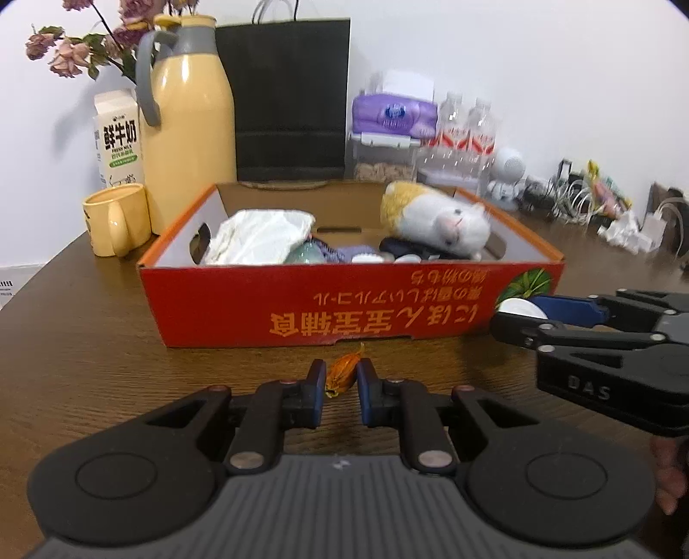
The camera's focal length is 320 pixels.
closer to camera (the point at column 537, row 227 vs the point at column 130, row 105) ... The point at column 130, row 105.
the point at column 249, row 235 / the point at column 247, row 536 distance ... 218 millimeters.
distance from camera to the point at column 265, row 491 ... 49 millimeters.
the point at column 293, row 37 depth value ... 389 millimeters.
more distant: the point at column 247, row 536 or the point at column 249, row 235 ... The point at column 249, row 235.
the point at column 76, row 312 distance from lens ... 241 millimeters.
